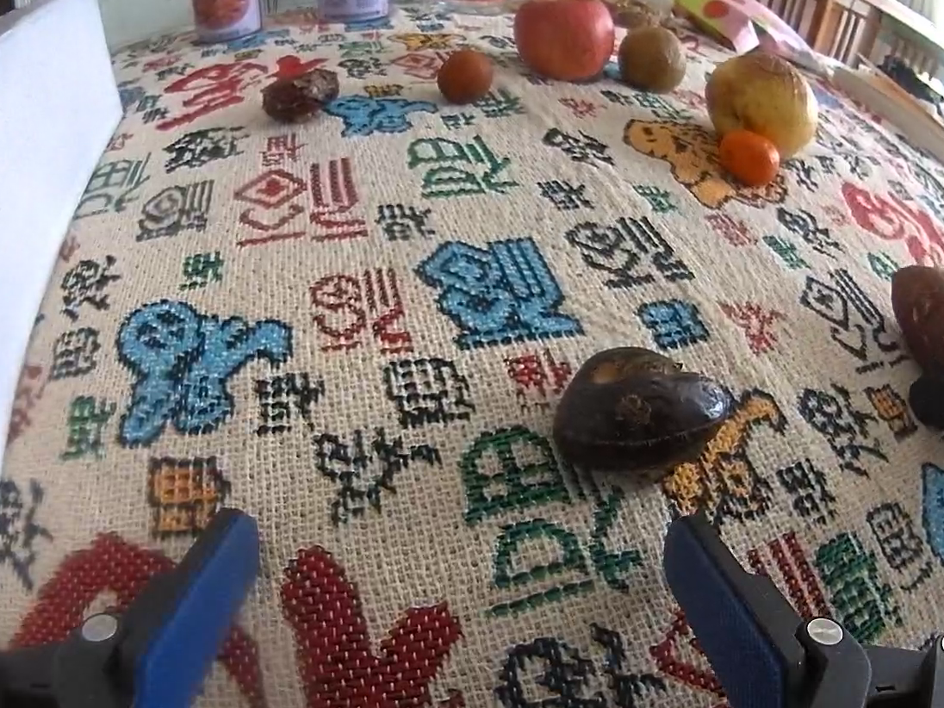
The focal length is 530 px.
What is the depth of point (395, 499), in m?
0.123
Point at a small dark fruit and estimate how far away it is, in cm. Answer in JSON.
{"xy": [299, 95], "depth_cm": 22.8}
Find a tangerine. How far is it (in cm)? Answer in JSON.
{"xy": [749, 158], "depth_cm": 22.2}
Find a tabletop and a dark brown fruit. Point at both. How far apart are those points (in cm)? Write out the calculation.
Tabletop: pixel (378, 214), depth ~ 19.5 cm
Dark brown fruit: pixel (642, 417), depth ~ 11.4 cm
Difference across the image ~ 10.0 cm
Depth difference = 19.5 - 11.4 = 8.1 cm
Total distance = sqrt(difference across the image**2 + depth difference**2) = sqrt(10.0**2 + 8.1**2) = 12.9 cm
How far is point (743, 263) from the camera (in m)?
0.191
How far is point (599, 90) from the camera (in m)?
0.298
